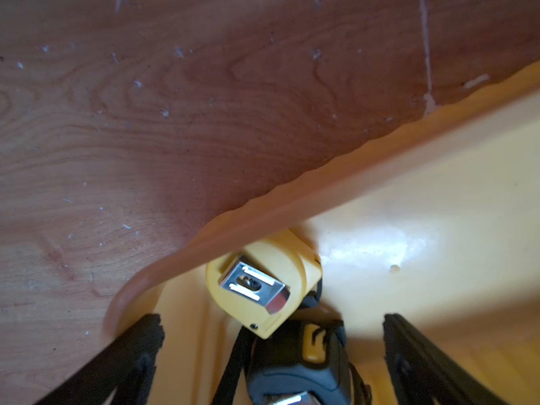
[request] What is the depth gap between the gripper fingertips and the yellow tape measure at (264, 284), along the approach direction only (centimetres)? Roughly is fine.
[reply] 2 cm
